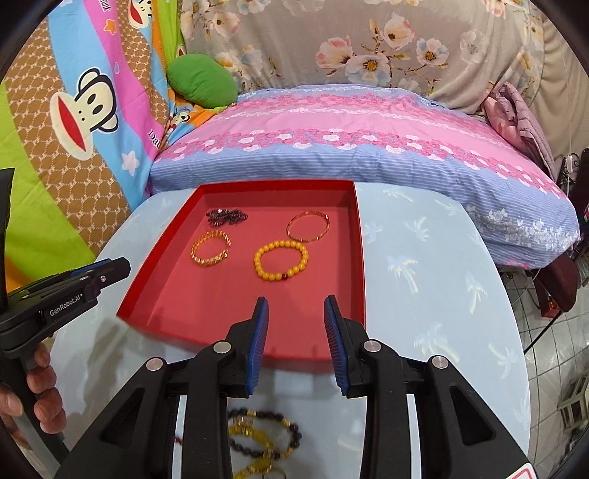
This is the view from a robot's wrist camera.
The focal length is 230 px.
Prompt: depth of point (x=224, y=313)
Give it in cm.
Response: 23.0 cm

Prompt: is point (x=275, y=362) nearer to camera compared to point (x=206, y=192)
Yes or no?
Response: yes

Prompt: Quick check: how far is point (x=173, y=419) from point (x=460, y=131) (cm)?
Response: 90.4 cm

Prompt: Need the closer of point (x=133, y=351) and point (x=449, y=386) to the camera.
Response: point (x=449, y=386)

